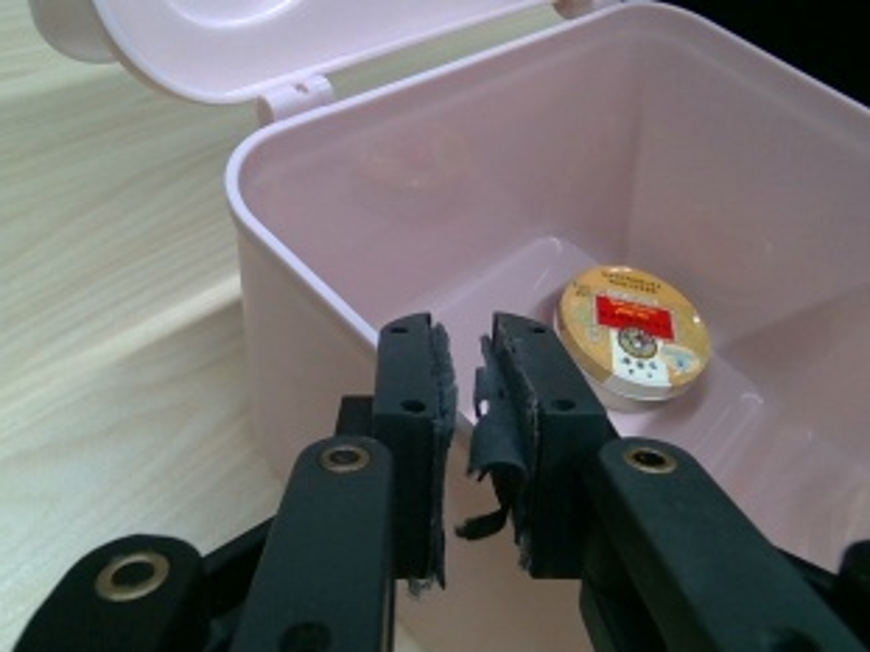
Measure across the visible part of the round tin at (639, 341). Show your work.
True span ≈ 6.9 cm
Endpoints: (592, 270), (676, 395)
Span in the image = √((676 − 592)² + (395 − 270)²) = 151 px
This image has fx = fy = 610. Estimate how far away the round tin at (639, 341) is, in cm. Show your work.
Depth = focal length × true span / span in the image = 610 × 6.9 / 151 = 27.9 cm
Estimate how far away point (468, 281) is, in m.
0.293
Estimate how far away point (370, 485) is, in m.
0.067
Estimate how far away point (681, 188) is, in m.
0.276
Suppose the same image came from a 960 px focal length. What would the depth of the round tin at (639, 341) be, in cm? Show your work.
Depth = focal length × true span / span in the image = 960 × 6.9 / 151 = 43.9 cm
